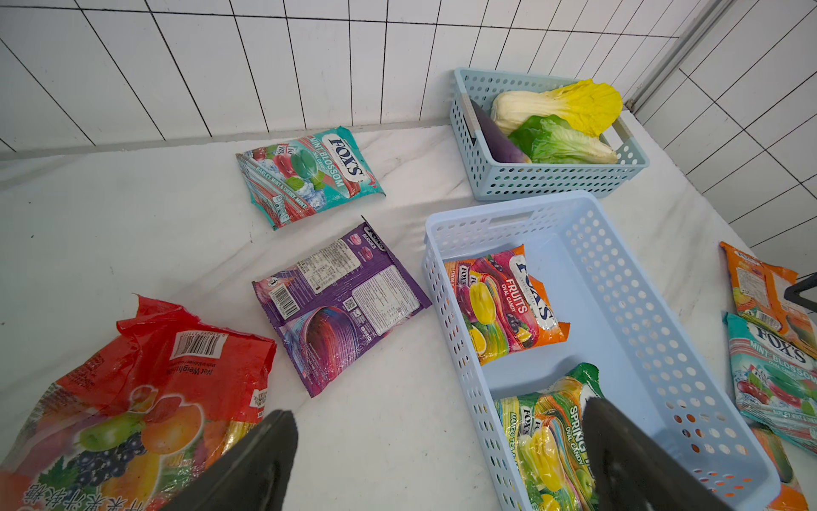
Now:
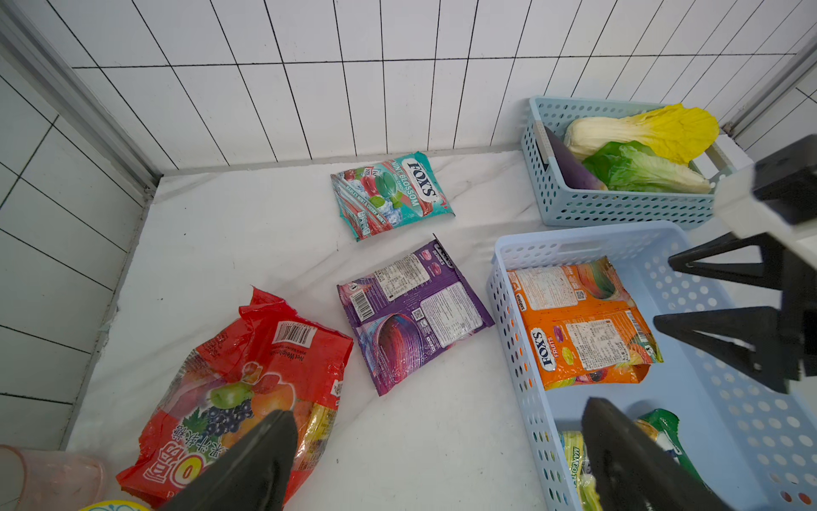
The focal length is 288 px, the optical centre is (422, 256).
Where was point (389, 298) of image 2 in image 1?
[316, 290]
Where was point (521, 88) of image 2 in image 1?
[445, 59]
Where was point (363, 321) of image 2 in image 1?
[287, 319]
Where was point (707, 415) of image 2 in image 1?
[620, 362]
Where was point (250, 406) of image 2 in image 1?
[141, 441]
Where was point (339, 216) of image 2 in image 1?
[250, 203]
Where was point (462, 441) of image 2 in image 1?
[404, 427]
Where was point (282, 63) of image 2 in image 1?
[150, 12]
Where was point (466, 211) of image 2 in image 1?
[397, 189]
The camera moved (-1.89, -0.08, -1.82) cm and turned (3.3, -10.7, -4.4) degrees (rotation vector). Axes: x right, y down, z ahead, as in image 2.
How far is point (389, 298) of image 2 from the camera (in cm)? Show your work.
Match in image 1: (316, 290)
Lens distortion: small
Without the rotation = (316, 290) rotated by (-3.3, 10.7, 4.4) degrees = (370, 299)
Parallax in x = 370 - 389 = -19 px
Pixels from centre = 370 - 422 = -52 px
Depth = (focal length * move right - pixels from centre * move ahead) / parallax = (288 * (-1.89) - (-52) * (-1.82)) / (-19) = (-544.32 - 94.64) / (-19) = -638.96 / (-19) = 33.6 cm
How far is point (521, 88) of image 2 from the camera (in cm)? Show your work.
Match in image 1: (445, 59)
Lens distortion: small, but non-square pixels can throw off triangulation
Depth ~ 47.0 cm
